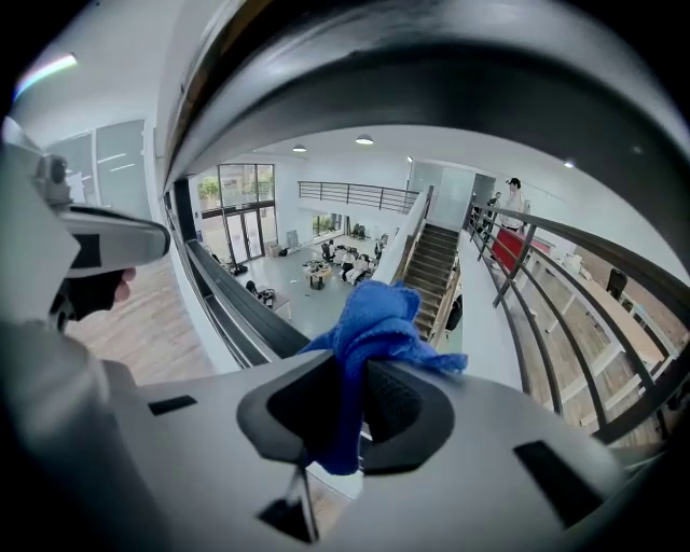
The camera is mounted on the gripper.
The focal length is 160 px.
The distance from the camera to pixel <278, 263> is 7399 millimeters.
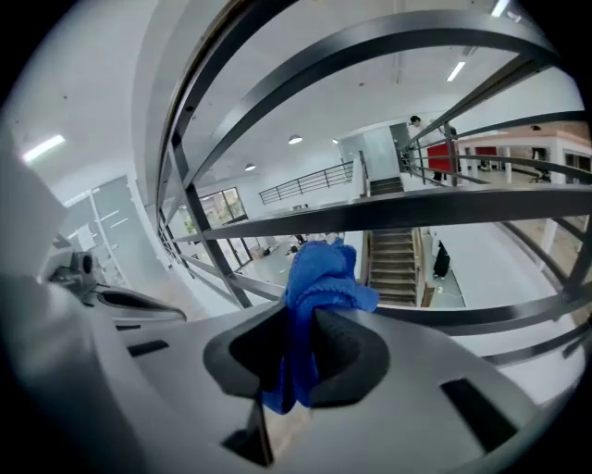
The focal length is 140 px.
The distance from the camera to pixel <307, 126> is 5180 millimeters.
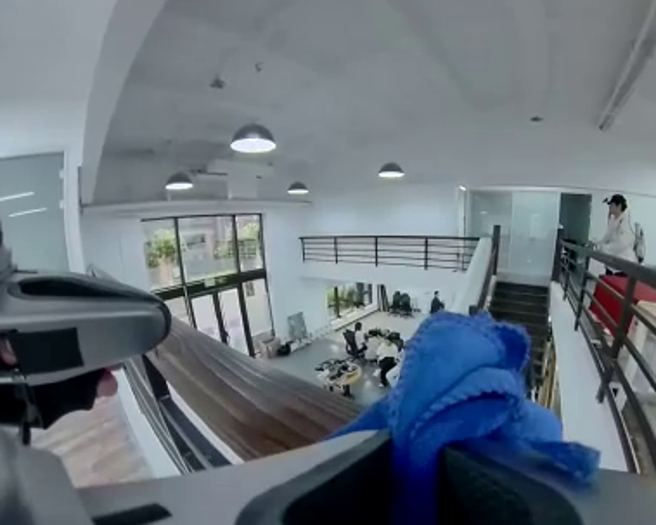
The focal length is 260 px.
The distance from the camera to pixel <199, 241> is 7356 millimeters.
